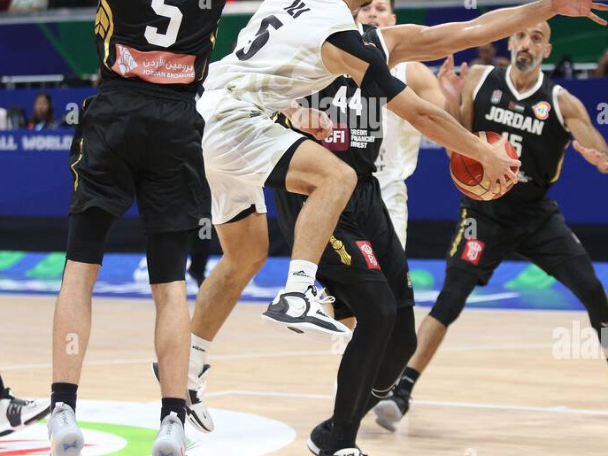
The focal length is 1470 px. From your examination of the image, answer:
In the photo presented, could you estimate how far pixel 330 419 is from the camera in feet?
21.4

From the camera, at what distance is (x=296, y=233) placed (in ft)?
19.4

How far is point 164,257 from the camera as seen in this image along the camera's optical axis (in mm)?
5648

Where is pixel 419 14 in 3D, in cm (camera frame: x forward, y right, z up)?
(1628, 129, 238)

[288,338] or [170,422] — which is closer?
[170,422]

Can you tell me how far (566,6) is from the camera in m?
6.40

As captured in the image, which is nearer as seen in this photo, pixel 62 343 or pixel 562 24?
pixel 62 343

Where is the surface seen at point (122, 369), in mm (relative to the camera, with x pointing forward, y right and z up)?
(9627, -1179, -919)

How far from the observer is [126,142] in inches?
217

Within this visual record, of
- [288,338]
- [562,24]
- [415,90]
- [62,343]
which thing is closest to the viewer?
[62,343]

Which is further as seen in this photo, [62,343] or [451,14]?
[451,14]

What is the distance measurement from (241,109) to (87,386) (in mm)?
3242

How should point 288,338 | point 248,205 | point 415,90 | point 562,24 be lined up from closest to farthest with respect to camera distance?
point 248,205 < point 415,90 < point 288,338 < point 562,24

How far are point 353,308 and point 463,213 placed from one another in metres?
2.55

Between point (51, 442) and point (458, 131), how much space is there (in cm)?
199

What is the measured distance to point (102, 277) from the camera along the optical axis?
16.4 meters

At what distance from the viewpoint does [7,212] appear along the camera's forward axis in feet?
55.6

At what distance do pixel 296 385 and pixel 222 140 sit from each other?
3.12 m

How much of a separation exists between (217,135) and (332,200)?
624 mm

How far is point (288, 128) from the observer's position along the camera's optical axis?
240 inches

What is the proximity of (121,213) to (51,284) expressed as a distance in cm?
1040

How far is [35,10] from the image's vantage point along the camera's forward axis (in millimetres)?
18395

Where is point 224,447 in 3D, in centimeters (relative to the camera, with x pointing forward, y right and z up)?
(679, -36, -100)
